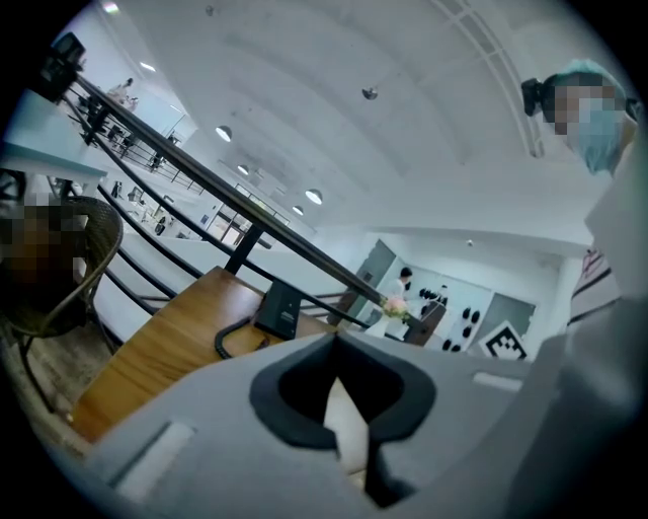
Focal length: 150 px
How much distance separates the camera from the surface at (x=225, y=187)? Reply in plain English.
The camera is separated from the surface at (x=225, y=187) by 0.66 metres.
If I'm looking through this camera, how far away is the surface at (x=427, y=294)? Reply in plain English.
The depth of the surface at (x=427, y=294) is 3.76 metres.
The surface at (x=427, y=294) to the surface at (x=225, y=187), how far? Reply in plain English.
A straight line from the surface at (x=427, y=294) to the surface at (x=225, y=187) would be 4.74 metres long.
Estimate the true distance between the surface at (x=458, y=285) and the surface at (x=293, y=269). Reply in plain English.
The vector from the surface at (x=458, y=285) to the surface at (x=293, y=269) has a length of 4.14 metres.
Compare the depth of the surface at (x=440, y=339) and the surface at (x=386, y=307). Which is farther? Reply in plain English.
Of the surface at (x=440, y=339) and the surface at (x=386, y=307), the one farther from the camera is the surface at (x=440, y=339).
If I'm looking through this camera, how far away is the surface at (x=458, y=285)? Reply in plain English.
The surface at (x=458, y=285) has a depth from the camera of 3.30 metres.
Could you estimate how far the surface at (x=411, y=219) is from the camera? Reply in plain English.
The depth of the surface at (x=411, y=219) is 2.51 metres.
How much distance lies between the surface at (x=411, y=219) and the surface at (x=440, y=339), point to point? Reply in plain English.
The distance of the surface at (x=411, y=219) from the surface at (x=440, y=339) is about 2.89 metres.
